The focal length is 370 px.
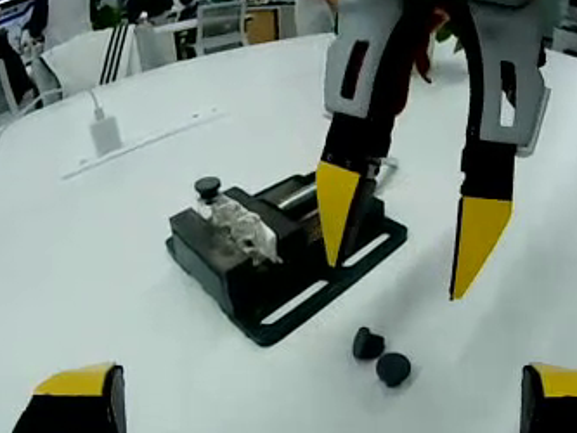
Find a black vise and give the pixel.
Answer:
(298, 288)

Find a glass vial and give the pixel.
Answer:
(241,222)

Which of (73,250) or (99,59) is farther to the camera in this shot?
(99,59)

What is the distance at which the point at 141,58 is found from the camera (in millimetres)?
1078

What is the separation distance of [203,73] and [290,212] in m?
0.737

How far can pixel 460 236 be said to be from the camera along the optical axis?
0.132 meters

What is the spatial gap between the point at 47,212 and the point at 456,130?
526mm

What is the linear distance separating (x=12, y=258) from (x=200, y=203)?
22.7cm

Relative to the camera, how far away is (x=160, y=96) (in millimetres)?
711

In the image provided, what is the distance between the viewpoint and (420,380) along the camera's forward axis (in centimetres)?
17.5

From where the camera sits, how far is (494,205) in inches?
4.86

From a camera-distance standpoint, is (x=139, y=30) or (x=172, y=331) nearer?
(x=172, y=331)

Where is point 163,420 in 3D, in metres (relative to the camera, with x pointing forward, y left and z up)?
(0.166, 0.068, -0.108)

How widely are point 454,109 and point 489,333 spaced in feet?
1.435

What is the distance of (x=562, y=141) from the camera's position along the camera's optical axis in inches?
16.63

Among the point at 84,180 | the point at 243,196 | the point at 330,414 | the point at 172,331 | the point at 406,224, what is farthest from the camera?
the point at 84,180

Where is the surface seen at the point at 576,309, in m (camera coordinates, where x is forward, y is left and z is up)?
(0.192, -0.198, -0.065)

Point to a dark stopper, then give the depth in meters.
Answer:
(208, 186), 0.242 meters

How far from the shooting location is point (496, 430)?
141 millimetres

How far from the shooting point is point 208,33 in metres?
3.046
